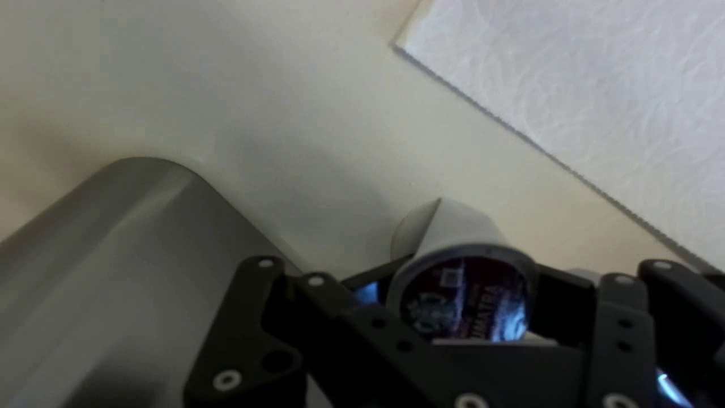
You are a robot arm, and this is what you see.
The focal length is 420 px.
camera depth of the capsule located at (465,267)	13.3 cm
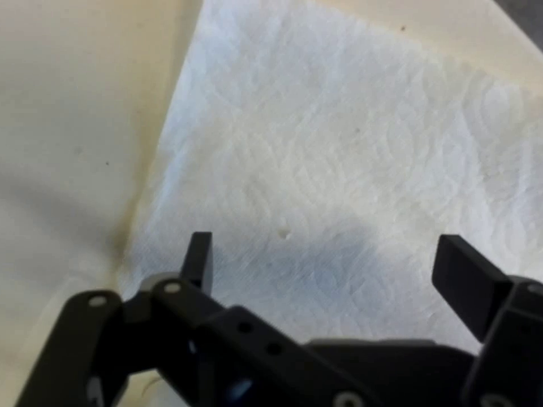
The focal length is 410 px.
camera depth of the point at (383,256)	21.1 cm
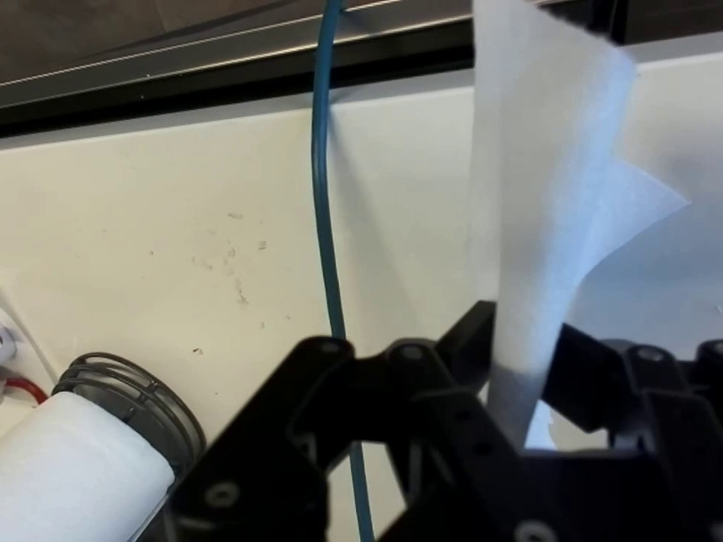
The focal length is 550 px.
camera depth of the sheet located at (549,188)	13.4 cm
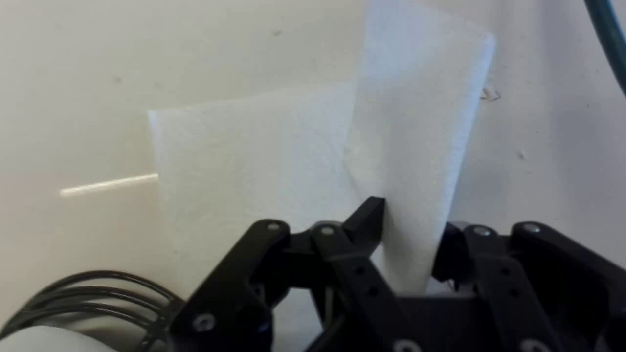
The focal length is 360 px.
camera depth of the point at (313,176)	22.7 cm
